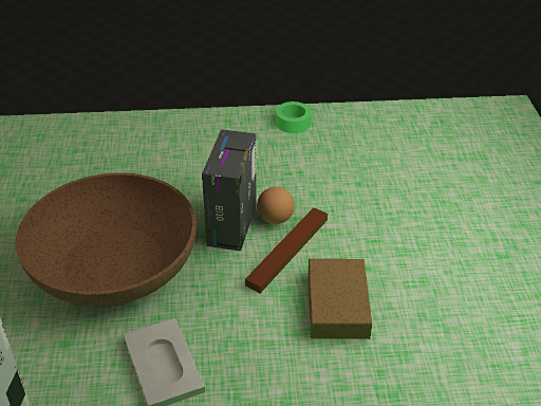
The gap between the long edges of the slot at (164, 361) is 1.0 in.
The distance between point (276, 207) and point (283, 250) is 2.0 in.
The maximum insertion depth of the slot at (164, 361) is 0.3 in.
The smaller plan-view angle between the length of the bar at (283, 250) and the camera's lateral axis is 56 deg.
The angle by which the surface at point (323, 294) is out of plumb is 90 deg.
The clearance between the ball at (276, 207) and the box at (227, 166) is 0.2 in.
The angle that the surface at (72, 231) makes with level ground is 36 deg.
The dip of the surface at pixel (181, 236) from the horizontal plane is 48 deg.
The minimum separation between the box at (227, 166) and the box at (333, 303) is 3.1 in.
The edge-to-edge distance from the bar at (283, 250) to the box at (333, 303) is 1.0 in.
